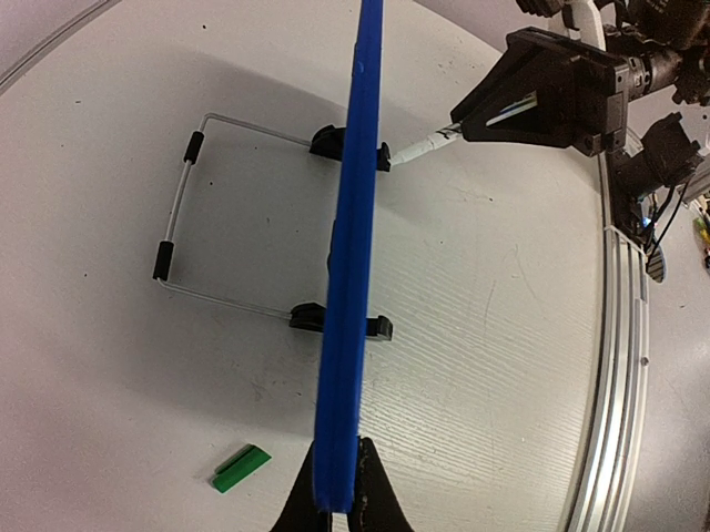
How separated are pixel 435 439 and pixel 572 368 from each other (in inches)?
7.08

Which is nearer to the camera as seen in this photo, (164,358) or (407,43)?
(164,358)

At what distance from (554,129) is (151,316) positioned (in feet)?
0.986

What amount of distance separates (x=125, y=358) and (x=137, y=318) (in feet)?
0.096

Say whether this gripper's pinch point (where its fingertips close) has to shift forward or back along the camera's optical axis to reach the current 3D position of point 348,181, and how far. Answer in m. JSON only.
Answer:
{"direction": "back", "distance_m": 0.035}

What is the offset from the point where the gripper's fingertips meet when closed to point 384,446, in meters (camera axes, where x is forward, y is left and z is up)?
(0.158, -0.028, -0.084)

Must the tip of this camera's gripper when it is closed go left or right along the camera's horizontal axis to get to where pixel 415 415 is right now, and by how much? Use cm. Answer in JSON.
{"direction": "right", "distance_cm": 5.3}

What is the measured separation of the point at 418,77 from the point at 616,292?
363 millimetres

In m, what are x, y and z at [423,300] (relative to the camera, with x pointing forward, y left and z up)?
(0.306, -0.064, -0.034)

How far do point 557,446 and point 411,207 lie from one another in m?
0.272

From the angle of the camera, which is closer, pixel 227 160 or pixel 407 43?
pixel 227 160

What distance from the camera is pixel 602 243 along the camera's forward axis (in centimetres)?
42.3

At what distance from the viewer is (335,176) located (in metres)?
0.326

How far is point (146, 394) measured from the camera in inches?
8.53

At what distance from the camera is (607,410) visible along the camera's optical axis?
31.5 cm

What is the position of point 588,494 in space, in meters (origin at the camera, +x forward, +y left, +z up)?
(0.272, -0.243, -0.236)

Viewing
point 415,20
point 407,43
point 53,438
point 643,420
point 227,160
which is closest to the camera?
point 53,438

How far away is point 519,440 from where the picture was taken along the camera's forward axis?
0.930 feet

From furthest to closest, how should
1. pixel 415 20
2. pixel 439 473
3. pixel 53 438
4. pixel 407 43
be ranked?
1. pixel 415 20
2. pixel 407 43
3. pixel 439 473
4. pixel 53 438

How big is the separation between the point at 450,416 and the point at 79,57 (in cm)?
50.5

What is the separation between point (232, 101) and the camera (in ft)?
1.067

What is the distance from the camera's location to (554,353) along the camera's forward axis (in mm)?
330

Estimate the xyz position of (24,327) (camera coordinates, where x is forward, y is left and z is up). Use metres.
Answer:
(0.201, 0.231, -0.049)

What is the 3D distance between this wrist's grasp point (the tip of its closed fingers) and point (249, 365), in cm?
16.8

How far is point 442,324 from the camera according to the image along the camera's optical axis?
0.303 metres

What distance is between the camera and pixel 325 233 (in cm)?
30.3
